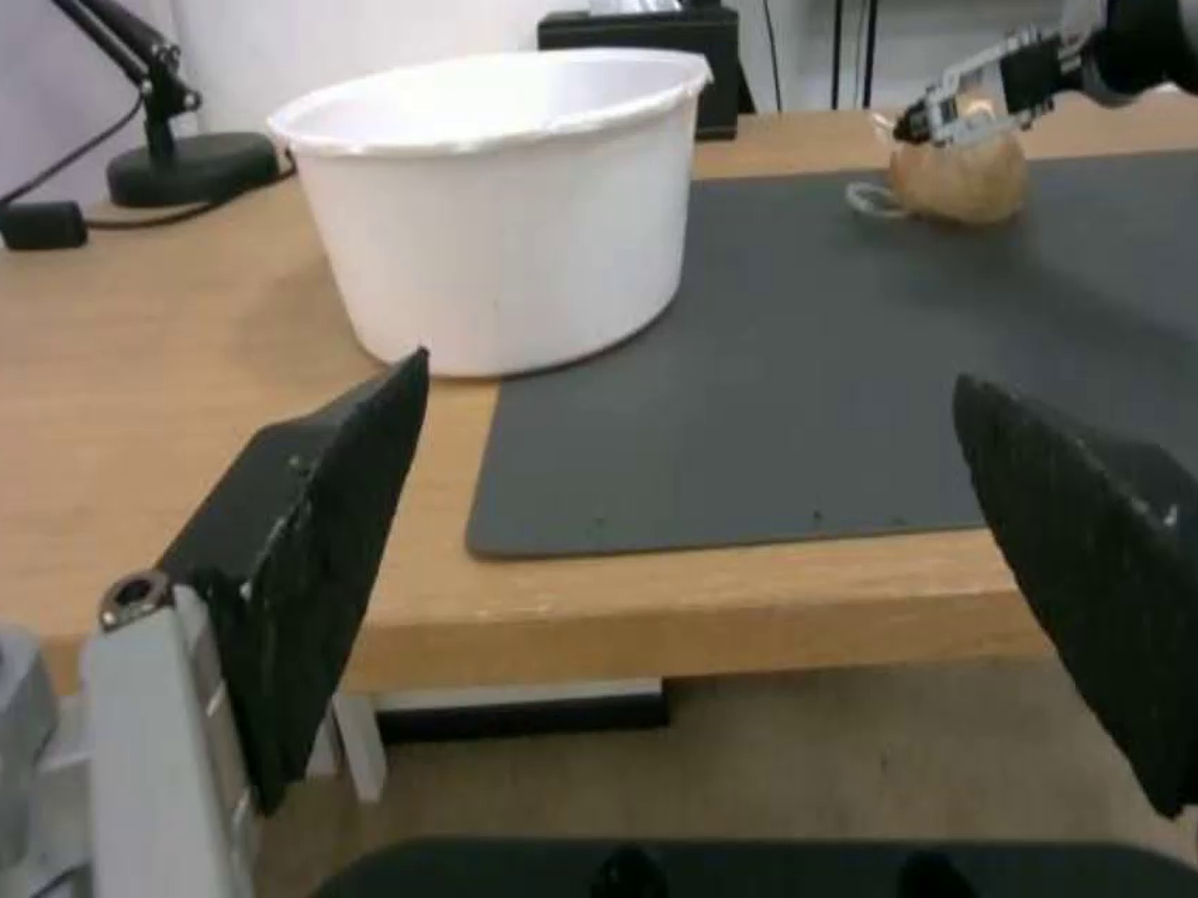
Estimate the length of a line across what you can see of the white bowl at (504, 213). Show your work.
True size ≈ 18.1 cm
Edge pixels: (318, 234), (689, 193)
Apparent size = √((689 - 318)² + (234 - 193)²) = 373 px
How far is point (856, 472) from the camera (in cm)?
25.7
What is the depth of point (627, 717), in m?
1.189
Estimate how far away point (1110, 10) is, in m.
0.337
